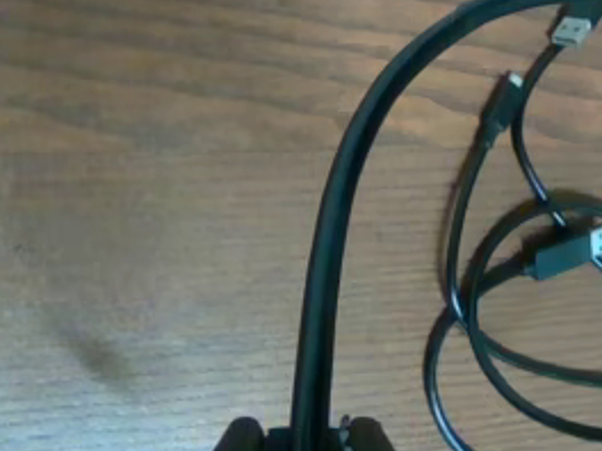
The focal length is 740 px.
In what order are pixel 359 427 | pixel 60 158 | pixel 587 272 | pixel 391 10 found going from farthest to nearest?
pixel 587 272 > pixel 391 10 > pixel 60 158 > pixel 359 427

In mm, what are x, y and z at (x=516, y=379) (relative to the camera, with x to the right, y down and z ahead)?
(89, 63, 308)

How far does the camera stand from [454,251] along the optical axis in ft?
0.97

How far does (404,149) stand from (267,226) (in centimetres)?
6.5

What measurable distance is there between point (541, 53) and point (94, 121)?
0.630 feet

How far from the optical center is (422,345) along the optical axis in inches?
11.62

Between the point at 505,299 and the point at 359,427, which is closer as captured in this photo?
the point at 359,427

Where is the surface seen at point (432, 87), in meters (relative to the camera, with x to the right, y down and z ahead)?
(0.054, -0.057, 0.303)

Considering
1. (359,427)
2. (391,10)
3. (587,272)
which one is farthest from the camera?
(587,272)

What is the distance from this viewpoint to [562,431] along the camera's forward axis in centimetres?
31.2

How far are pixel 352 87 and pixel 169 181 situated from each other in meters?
0.08

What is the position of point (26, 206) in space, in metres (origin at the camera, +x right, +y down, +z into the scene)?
(-0.094, -0.007, 0.253)

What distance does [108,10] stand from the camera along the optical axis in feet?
0.87

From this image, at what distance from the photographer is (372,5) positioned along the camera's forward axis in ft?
0.98

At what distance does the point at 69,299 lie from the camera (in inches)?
10.09

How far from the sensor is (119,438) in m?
0.26

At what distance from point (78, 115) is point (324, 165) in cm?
9.3

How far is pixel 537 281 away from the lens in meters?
0.31

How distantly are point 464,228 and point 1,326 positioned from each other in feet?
0.59

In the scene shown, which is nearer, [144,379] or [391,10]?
[144,379]

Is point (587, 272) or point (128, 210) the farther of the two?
point (587, 272)

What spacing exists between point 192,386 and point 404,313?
87 millimetres

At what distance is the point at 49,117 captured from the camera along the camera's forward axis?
0.26 m
